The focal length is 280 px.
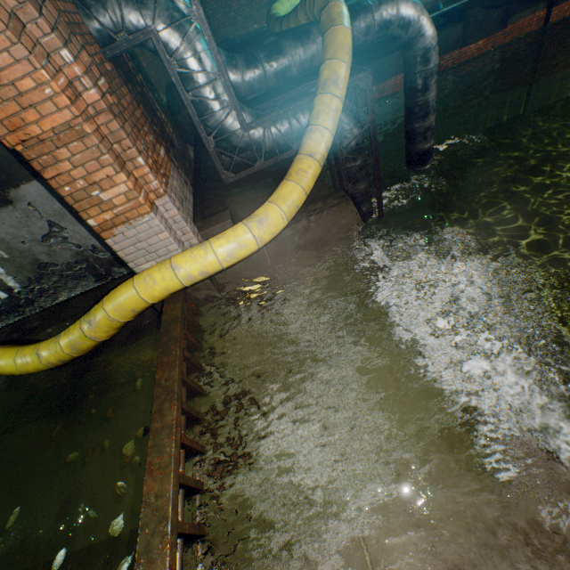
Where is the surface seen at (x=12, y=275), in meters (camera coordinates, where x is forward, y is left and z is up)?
(4.00, 3.82, 0.13)

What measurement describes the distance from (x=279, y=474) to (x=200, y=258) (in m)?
2.33

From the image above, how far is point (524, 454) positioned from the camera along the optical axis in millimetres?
2027

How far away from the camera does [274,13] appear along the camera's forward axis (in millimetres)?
6609

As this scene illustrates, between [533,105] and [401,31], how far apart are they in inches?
464

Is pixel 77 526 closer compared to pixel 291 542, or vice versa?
pixel 291 542

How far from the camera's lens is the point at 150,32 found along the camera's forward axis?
346 centimetres

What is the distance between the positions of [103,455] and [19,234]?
9.66 ft

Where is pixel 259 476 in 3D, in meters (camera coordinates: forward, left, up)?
(2.61, 0.23, -1.75)

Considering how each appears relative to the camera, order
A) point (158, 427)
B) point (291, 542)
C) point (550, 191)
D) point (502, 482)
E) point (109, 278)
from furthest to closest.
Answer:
1. point (550, 191)
2. point (109, 278)
3. point (158, 427)
4. point (291, 542)
5. point (502, 482)

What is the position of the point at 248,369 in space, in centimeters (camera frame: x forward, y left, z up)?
(340, 43, -100)

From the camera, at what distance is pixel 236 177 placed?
4.84 meters

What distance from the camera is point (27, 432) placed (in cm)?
383

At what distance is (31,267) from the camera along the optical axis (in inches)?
157

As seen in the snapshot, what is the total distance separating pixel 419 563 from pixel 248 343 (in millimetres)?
2494

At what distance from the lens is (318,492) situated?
227 cm

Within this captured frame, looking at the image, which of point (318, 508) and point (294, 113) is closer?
point (318, 508)

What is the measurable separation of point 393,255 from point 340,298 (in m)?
7.84

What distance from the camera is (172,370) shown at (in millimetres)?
2781

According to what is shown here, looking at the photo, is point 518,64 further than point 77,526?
Yes

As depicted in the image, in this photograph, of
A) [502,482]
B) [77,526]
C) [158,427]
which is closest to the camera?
[502,482]

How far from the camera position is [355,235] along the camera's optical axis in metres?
4.06

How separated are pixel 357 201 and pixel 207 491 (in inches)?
208
